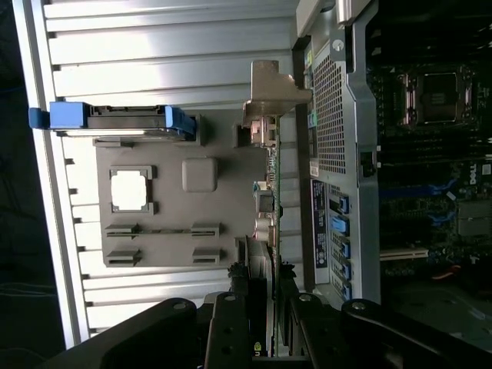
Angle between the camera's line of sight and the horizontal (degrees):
84
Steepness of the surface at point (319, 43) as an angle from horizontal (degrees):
84
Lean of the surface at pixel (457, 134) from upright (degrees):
88
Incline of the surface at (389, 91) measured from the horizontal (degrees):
2
